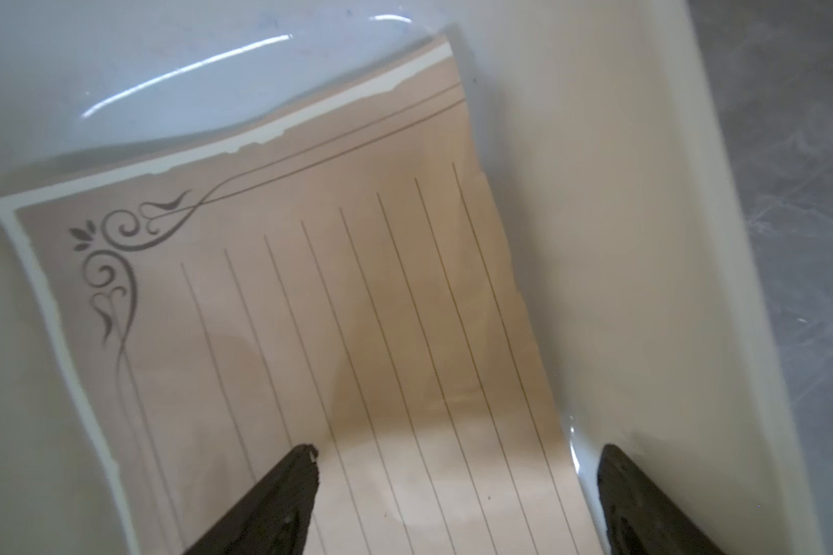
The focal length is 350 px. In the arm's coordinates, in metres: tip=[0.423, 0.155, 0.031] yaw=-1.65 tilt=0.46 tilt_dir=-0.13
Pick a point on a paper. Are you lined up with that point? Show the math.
Paper: at (272, 280)
Going straight down, the gripper lands at: (448, 428)
Gap right in the image ≈ -0.058 m
Gap up in the image ≈ 0.047 m
Image right, in the arm's axes = (cos(yaw), sin(yaw)) = (cos(-1.65), sin(-1.65)) = (-0.079, -0.997)
Image up, in the arm's axes = (-sin(yaw), cos(yaw)) = (0.997, -0.079)
Move = gap right * image right + gap up * image up = -0.058 * (-0.079, -0.997) + 0.047 * (0.997, -0.079) = (0.051, 0.054) m
New position = tip + move = (0.423, 0.155) + (0.051, 0.054) = (0.474, 0.209) m
Distance to move = sqrt(0.051^2 + 0.054^2) = 0.074 m
Lined up (within 0.02 m)? 0.074 >= 0.02, so no
